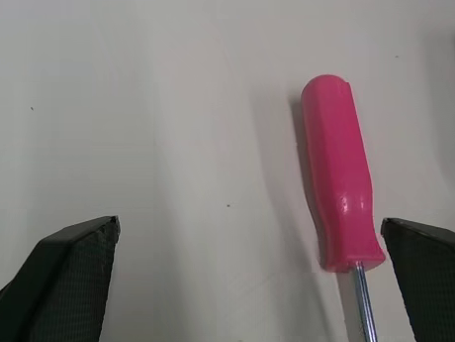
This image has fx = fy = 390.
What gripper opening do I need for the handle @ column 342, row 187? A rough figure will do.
2 centimeters

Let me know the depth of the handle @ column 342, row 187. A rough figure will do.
15 centimeters

